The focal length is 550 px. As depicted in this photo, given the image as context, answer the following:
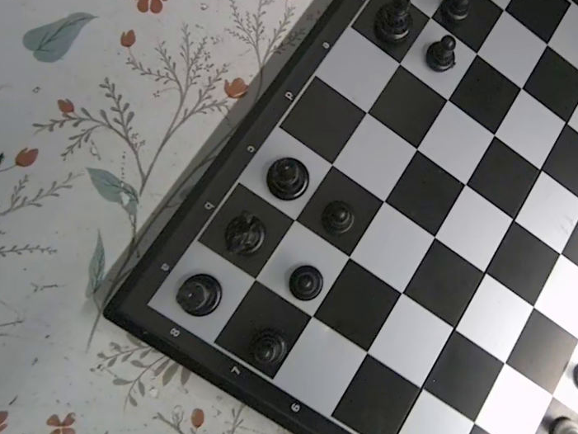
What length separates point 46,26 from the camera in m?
0.319

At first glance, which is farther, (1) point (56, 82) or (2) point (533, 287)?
(1) point (56, 82)

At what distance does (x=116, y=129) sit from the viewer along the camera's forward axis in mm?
313

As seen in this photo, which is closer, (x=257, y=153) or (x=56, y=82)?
(x=257, y=153)

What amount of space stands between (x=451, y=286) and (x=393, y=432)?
72 millimetres

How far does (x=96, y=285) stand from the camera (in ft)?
1.003

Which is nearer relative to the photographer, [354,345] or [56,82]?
[354,345]

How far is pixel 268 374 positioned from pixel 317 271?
0.160 ft

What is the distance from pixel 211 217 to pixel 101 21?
11.1 centimetres

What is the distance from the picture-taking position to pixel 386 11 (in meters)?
0.280

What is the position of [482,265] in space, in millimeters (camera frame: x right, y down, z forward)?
(102, 25, 281)

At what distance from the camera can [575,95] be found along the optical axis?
28.7 centimetres

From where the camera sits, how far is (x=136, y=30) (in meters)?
0.317

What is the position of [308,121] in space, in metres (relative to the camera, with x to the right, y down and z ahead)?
(0.012, -0.045, 0.293)

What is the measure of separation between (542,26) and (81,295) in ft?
0.888

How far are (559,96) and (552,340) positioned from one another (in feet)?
0.423

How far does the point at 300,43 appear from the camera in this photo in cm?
31.3

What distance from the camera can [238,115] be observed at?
0.311 metres

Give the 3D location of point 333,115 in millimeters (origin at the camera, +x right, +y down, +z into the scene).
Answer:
(25, -49, 292)

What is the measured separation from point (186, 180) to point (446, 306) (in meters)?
0.144

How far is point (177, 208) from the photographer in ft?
1.009
